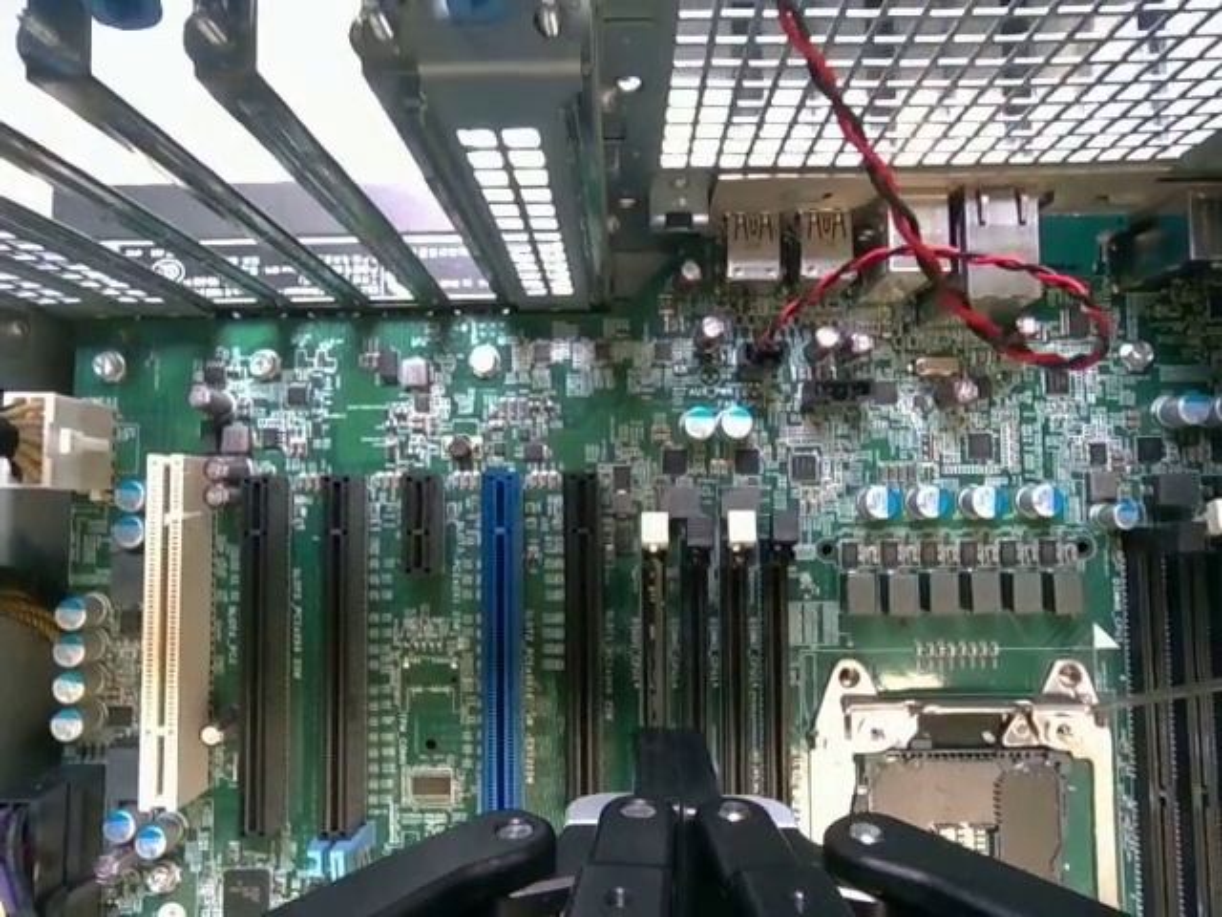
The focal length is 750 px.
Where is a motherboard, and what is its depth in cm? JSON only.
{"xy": [409, 558], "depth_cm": 18.7}
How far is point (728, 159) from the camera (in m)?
0.158
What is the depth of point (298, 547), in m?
0.196
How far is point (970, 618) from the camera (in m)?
0.192
